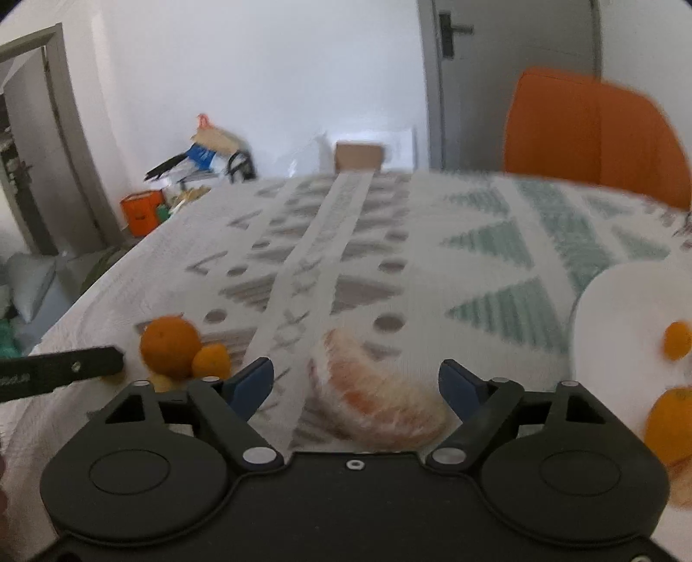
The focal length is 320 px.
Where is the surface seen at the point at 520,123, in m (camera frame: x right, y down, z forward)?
(0.296, -0.292, 0.473)

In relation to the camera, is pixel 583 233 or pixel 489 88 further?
pixel 489 88

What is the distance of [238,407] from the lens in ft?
0.320

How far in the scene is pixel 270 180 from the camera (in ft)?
1.473

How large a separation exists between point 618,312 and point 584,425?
0.137 metres

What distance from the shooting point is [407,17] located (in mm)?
1073

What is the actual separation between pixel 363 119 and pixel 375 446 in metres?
1.601

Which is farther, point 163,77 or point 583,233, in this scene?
point 163,77

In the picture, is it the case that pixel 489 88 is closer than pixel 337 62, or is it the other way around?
pixel 489 88

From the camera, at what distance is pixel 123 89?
4.933ft

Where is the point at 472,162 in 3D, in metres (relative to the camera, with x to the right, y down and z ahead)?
(0.578, -0.614, 1.446)

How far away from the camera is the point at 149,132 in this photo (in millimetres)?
1710

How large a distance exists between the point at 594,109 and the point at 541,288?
57.9cm

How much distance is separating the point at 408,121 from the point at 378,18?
55.2 centimetres

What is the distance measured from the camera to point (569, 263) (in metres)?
0.218

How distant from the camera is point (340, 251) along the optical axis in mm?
263

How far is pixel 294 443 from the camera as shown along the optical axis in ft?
0.479

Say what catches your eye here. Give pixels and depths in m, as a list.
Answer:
- white plate [623, 298]: 0.148 m
